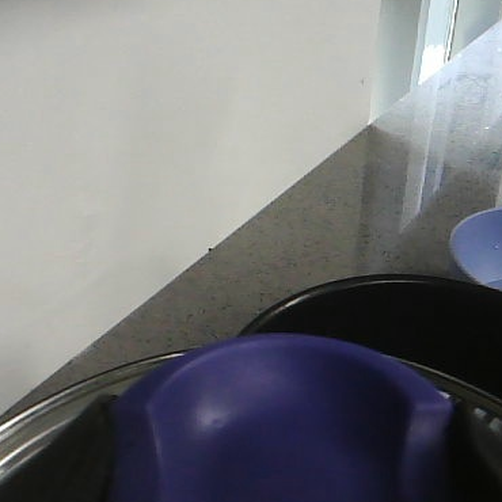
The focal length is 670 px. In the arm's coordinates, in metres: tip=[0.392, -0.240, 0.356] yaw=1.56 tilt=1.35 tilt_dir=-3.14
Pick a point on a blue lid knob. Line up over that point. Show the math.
Blue lid knob: pixel (276, 480)
Where the gripper would land: (280, 446)
Error right in the image ≈ -0.001 m
Error up in the image ≈ -0.016 m
Image right, in the arm's axes = (cos(yaw), sin(yaw)) = (cos(1.56), sin(1.56)) = (0.011, 1.000)
Image up, in the arm's axes = (-sin(yaw), cos(yaw)) = (-1.000, 0.011)
Move = error right * image right + error up * image up = -0.001 * (0.011, 1.000) + (-0.016) * (-1.000, 0.011) = (0.016, -0.001) m
Goal = tip + move = (0.392, -0.240) + (0.016, -0.001) = (0.408, -0.241) m
Distance to move = sqrt(0.016^2 + (-0.001)^2) = 0.016 m
Already lined up (within 0.02 m)? 0.016 < 0.02, so yes
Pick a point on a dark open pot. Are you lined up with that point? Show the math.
Dark open pot: pixel (487, 352)
Where the gripper would land: (280, 446)
Error right in the image ≈ 0.099 m
Error up in the image ≈ 0.173 m
Image right, in the arm's axes = (cos(yaw), sin(yaw)) = (cos(1.56), sin(1.56)) = (0.011, 1.000)
Image up, in the arm's axes = (-sin(yaw), cos(yaw)) = (-1.000, 0.011)
Move = error right * image right + error up * image up = 0.099 * (0.011, 1.000) + 0.173 * (-1.000, 0.011) = (-0.172, 0.101) m
Goal = tip + move = (0.392, -0.240) + (-0.172, 0.101) = (0.220, -0.139) m
Distance to move = sqrt((-0.172)^2 + 0.101^2) = 0.199 m
Lined up (within 0.02 m)? 0.199 >= 0.02, so no
